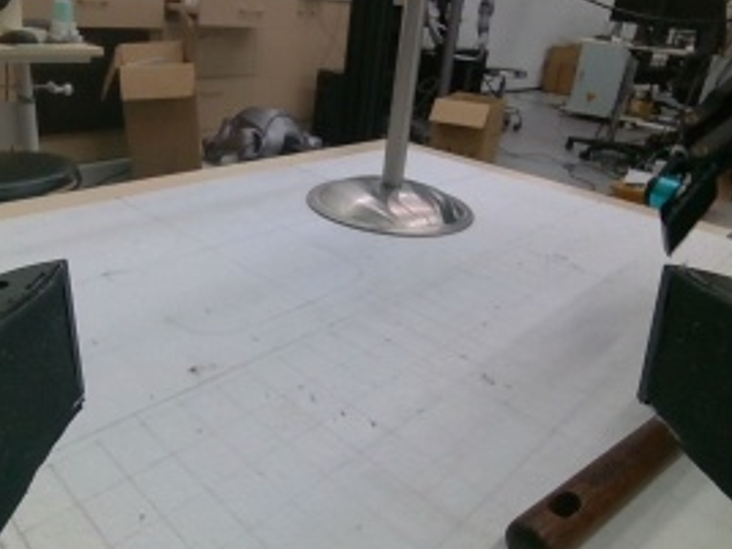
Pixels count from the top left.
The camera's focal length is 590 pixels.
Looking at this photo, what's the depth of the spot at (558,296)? Around 41.7 centimetres.
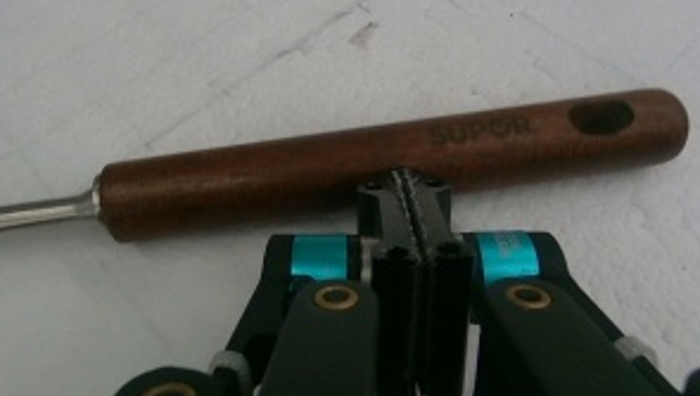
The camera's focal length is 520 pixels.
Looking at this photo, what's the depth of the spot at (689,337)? Around 10.3 centimetres.
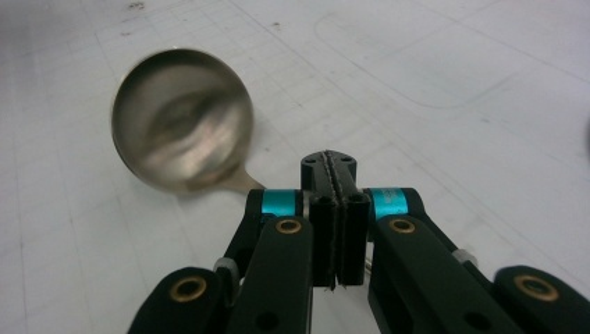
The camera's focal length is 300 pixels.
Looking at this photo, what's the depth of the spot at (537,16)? Around 23.9 centimetres.
